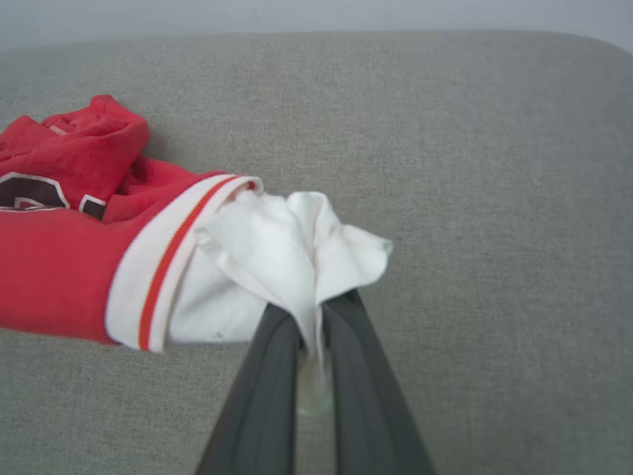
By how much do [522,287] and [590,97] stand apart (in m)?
0.217

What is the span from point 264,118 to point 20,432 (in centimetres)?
28.3

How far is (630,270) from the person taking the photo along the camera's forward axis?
8.42 inches

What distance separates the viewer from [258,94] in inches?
11.74

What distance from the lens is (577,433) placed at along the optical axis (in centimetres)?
17.5

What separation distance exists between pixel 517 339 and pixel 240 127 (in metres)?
0.260

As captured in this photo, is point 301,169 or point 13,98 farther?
point 13,98

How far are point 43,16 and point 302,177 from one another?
60.8 cm

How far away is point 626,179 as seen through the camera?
248 millimetres

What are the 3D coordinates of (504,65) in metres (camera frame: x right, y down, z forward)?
(0.184, -0.169, 0.311)

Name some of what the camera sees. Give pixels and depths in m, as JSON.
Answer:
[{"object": "black lettering", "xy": [25, 191], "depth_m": 0.188}]

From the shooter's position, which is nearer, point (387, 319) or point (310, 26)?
point (387, 319)

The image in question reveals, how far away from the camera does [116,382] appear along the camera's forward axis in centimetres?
19.4

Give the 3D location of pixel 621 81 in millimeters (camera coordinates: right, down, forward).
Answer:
(303, -155, 306)

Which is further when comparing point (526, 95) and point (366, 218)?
point (526, 95)

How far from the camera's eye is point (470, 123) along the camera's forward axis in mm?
272

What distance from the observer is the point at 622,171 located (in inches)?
9.87

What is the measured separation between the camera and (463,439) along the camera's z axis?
6.95 inches
